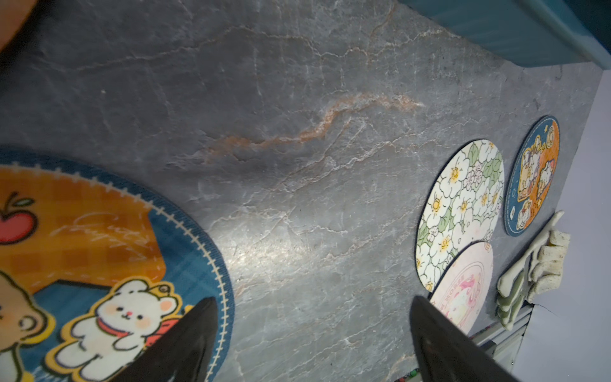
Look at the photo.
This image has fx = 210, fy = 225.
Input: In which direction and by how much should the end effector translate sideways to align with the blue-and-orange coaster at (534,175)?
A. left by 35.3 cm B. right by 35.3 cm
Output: B.
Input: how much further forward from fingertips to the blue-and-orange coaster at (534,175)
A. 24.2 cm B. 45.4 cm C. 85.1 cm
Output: A.
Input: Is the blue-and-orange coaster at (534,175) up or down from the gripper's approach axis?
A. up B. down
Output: B.
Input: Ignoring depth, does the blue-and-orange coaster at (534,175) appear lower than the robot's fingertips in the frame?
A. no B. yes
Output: A.
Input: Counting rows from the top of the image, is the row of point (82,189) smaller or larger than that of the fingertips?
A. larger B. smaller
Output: B.
